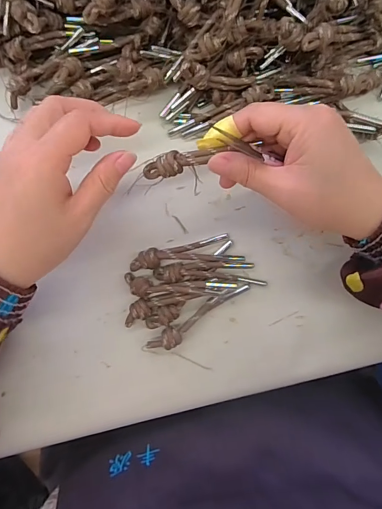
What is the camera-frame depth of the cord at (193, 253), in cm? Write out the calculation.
Edges: (129, 265), (231, 247)
Physical size across the view ≈ 8.4 cm
Size in the image = sqrt((231 - 129)^2 + (265 - 247)^2) = 104 px
Focal length ≈ 370 px
Distance = focal length * physical size / size in the image = 370 * 8.4 / 104 = 29.9 cm
